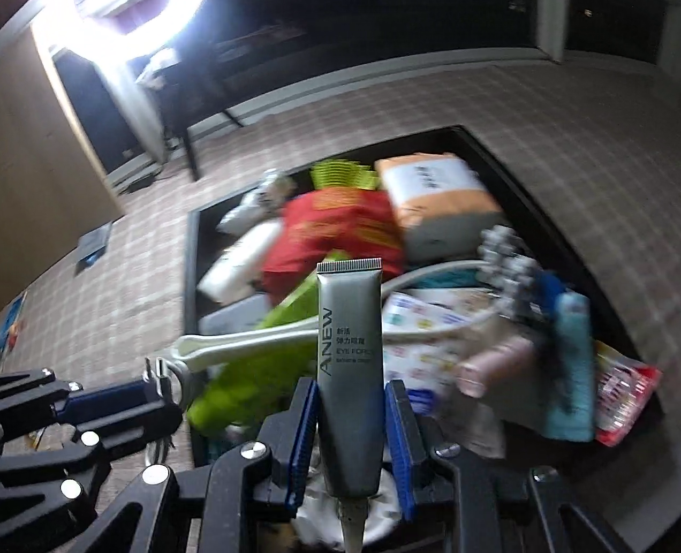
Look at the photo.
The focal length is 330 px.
1. The surface at (438, 37) and the surface at (444, 362): which of them is farther from the lens?
The more distant is the surface at (438, 37).
2. Check the photo: how much farther is the surface at (625, 218) than the surface at (111, 494)?
About 0.062 m.
3. Which is nearest the camera out of the surface at (531, 231) and the surface at (588, 201)?
The surface at (531, 231) is closer to the camera.
4. Guess how far the surface at (211, 300) is from the lens.
Roughly 0.267 m.
5. how far between the surface at (211, 300) and the surface at (588, 201)
The distance is about 0.410 m.
